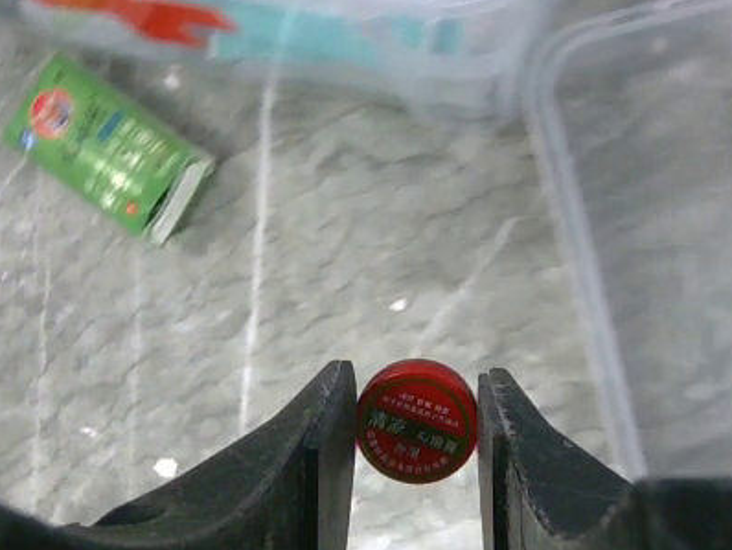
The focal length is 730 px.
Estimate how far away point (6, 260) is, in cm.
25.0
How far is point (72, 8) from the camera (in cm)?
19.2
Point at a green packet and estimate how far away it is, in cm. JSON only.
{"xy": [109, 146], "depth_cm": 22.3}
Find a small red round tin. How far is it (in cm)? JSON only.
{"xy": [418, 422], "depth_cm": 14.6}
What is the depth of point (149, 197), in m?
0.223
